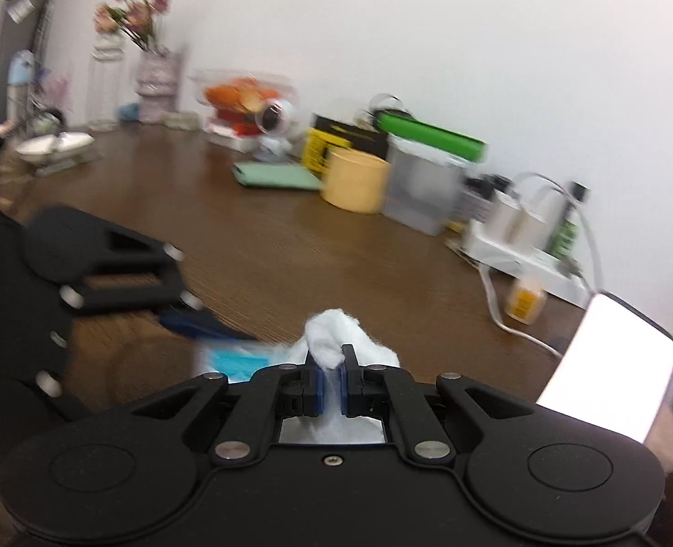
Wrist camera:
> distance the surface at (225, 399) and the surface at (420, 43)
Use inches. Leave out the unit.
28.3
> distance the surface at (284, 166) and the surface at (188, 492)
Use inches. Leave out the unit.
24.4
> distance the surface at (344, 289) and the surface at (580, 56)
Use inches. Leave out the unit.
24.7
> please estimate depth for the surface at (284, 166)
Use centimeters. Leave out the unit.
61.1
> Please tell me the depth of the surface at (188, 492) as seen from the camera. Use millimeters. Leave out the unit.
42
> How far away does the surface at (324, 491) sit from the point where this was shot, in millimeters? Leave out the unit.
46
